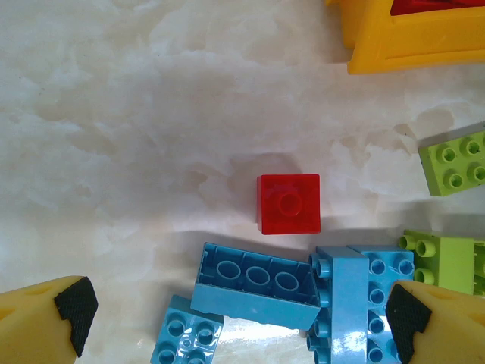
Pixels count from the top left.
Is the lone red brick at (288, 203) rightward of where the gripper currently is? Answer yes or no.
yes

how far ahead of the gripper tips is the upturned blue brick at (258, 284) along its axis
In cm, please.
4.6

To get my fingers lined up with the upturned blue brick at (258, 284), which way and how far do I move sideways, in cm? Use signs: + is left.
-0.9

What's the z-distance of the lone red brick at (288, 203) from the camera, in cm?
16.1

